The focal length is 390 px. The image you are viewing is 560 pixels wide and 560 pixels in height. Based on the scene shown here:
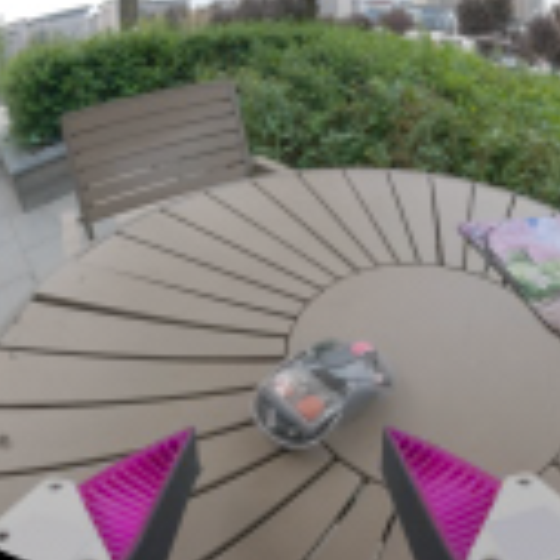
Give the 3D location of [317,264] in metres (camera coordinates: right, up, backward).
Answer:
(0.039, 0.016, -0.397)

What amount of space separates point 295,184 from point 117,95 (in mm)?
3116

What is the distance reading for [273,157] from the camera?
2443 mm

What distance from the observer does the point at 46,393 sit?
0.857 ft

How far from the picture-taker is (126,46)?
2.739 metres

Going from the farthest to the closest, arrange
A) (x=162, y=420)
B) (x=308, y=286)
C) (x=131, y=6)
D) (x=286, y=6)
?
(x=286, y=6) > (x=131, y=6) > (x=308, y=286) > (x=162, y=420)

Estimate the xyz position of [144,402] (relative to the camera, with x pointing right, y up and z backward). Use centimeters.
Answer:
(-10.0, -8.9, -26.3)

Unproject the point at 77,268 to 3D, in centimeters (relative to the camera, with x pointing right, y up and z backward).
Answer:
(-23.1, 1.4, -40.2)

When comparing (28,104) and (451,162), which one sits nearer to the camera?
(451,162)

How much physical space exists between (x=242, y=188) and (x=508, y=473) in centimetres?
49.7

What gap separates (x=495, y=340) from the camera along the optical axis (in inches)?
11.59

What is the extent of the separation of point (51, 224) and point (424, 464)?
2754 millimetres

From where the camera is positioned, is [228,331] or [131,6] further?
[131,6]

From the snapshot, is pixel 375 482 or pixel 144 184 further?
pixel 144 184

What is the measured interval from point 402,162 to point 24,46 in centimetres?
490.0

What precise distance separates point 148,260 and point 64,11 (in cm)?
549.6

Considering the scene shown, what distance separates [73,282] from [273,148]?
7.301ft

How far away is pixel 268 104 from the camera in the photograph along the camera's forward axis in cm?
231.7

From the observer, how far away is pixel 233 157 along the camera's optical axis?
105.3cm

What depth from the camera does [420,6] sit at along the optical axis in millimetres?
4836

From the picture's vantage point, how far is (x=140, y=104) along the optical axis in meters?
0.907

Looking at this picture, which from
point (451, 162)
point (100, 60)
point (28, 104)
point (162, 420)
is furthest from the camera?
point (100, 60)

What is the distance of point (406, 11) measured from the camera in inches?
195.88
